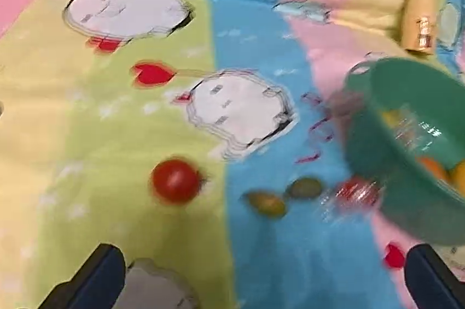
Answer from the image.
Q: Would a ruler show the red tomato @ (178, 182) as wider than 7 cm?
A: No.
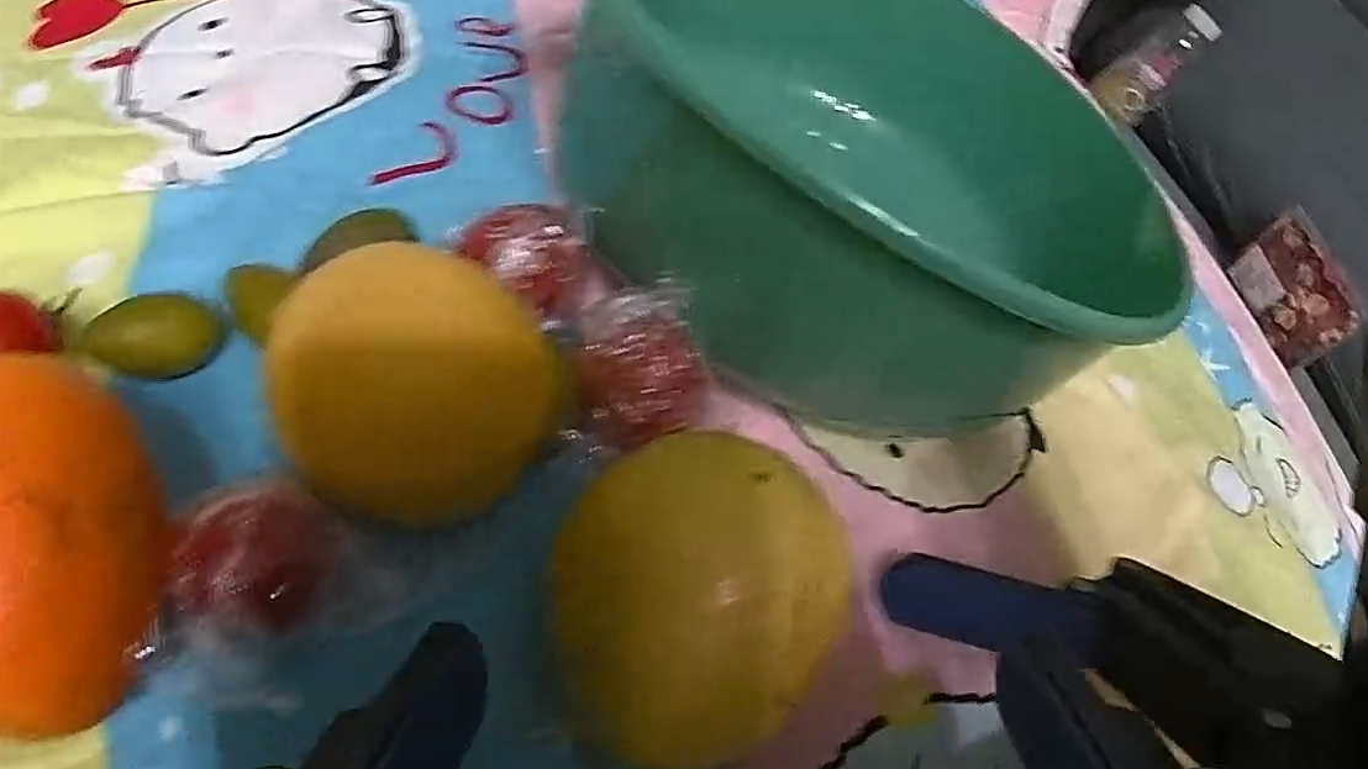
Q: Would a ruler show the yellow fruit @ (698, 569) as wider than 7.9 cm?
A: No.
